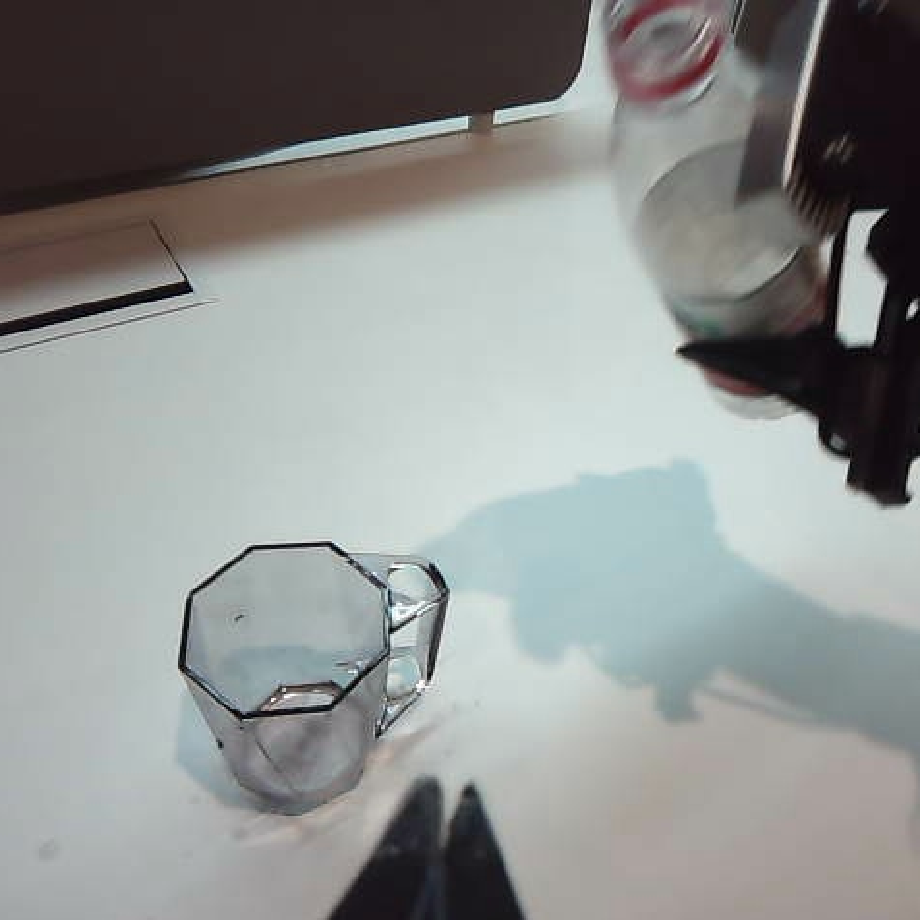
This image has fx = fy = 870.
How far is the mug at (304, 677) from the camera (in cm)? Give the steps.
Physical size ≈ 12.1 cm
Opposite edges: (283, 808), (326, 544)
Apparent size = √((326 − 283)² + (808 − 544)²) = 267 px
Distance from the camera = focal length × physical size ÷ apparent size = 870 × 12.1 ÷ 267 = 39.4 cm
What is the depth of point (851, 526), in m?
0.555
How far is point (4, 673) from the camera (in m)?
0.421
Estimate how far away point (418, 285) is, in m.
0.667
